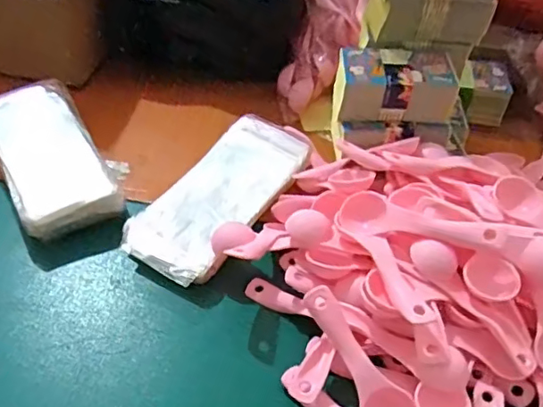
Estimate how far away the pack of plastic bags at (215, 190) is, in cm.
50.3
